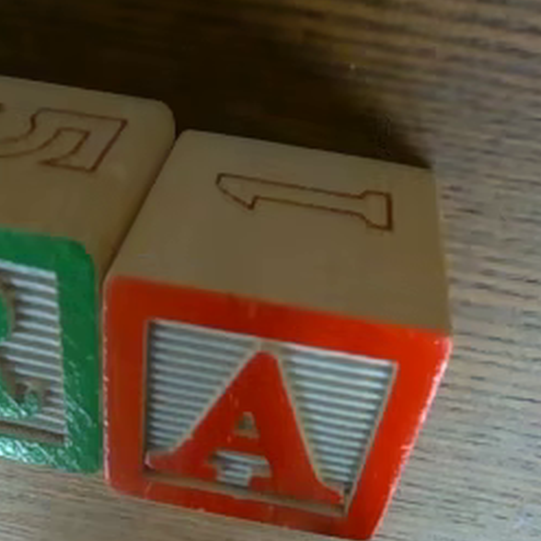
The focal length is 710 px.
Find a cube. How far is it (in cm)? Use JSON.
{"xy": [277, 292], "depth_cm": 5.5}
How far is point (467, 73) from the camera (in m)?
0.07
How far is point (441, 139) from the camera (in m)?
0.08
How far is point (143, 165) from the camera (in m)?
0.07
